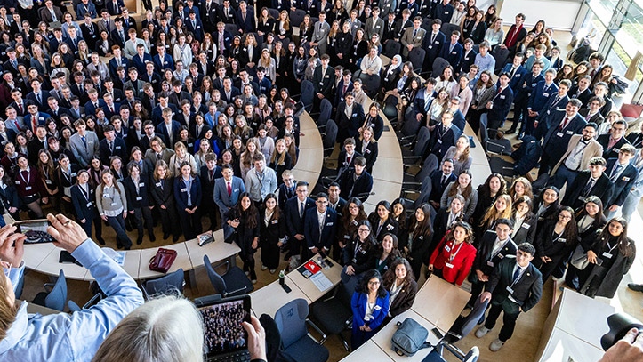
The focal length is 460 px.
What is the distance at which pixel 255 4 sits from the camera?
42.8ft

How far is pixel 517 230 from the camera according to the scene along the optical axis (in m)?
6.33

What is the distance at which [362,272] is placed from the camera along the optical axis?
19.7 feet

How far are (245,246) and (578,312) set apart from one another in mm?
4080

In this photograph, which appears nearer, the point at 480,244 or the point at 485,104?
the point at 480,244

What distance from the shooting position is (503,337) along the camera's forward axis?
6.38 metres

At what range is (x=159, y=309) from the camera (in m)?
1.24

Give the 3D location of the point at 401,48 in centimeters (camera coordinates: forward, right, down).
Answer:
(1130, 194, -334)

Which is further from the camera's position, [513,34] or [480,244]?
[513,34]

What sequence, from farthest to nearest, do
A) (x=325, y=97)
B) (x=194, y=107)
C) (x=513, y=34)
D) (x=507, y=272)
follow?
1. (x=513, y=34)
2. (x=325, y=97)
3. (x=194, y=107)
4. (x=507, y=272)

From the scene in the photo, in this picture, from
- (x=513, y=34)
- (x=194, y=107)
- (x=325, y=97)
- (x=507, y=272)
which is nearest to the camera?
(x=507, y=272)

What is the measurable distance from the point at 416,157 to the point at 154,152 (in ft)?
15.1

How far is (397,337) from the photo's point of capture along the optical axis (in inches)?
201

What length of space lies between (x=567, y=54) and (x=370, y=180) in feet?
32.1

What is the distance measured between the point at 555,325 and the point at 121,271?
5266mm

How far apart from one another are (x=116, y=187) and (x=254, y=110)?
2.62m

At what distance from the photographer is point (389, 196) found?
25.1 feet

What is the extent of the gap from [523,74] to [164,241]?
25.8 ft

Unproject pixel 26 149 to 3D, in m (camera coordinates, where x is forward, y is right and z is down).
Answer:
(6.82, -4.74, -0.50)

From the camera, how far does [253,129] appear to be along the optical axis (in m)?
7.88

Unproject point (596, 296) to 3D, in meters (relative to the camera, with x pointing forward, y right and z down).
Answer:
(6.65, 3.57, 1.47)

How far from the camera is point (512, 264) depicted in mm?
5714

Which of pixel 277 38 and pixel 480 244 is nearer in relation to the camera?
pixel 480 244
